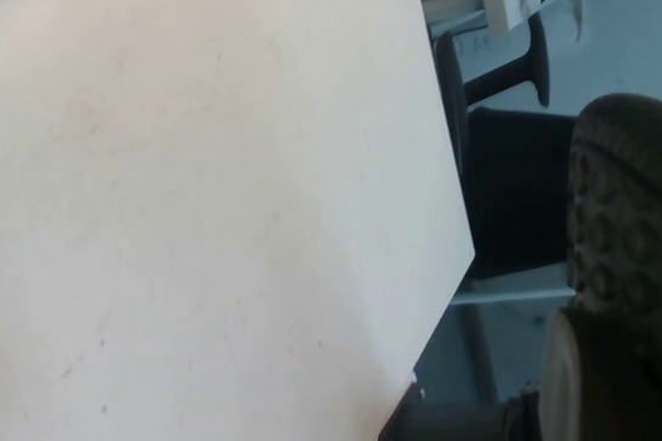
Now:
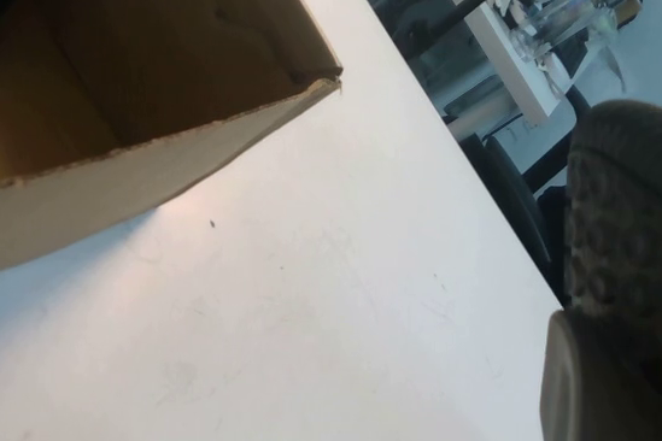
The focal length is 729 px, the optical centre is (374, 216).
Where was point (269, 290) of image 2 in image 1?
[200, 72]
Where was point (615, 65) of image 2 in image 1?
[579, 12]
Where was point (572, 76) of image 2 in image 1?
[542, 0]
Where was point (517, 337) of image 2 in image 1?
[420, 219]
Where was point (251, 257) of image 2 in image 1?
[191, 29]
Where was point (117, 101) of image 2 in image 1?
out of view
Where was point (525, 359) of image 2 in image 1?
[420, 241]
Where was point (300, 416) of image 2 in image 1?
[198, 208]
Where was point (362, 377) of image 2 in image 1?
[268, 196]
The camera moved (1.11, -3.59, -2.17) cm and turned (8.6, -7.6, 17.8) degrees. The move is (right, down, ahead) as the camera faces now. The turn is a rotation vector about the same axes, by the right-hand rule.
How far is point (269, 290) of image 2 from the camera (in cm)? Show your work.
Same point in image 1: (200, 72)
Lens distortion: small
Corrected for the turn = (200, 72) rotated by (-8.6, 7.6, -17.8) degrees = (282, 227)
Parallax in y = 227 - 290 = -63 px
Pixels from centre = 227 - 216 = 11 px
Depth = (focal length * move down - pixels from centre * move ahead) / parallax = (729 * (-3.59) - 11 * (-2.17)) / (-63) = (-2617.11 - (-23.87)) / (-63) = -2593.24 / (-63) = 41.2 cm
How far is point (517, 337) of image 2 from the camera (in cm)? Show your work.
Same point in image 1: (420, 219)
Lens distortion: small
Corrected for the turn = (420, 219) rotated by (-8.6, 7.6, -17.8) degrees = (534, 299)
Parallax in y = 299 - 337 = -38 px
Pixels from centre = 299 - 216 = 83 px
Depth = (focal length * move down - pixels from centre * move ahead) / parallax = (729 * (-3.59) - 83 * (-2.17)) / (-38) = (-2617.11 - (-180.11)) / (-38) = -2437 / (-38) = 64.1 cm
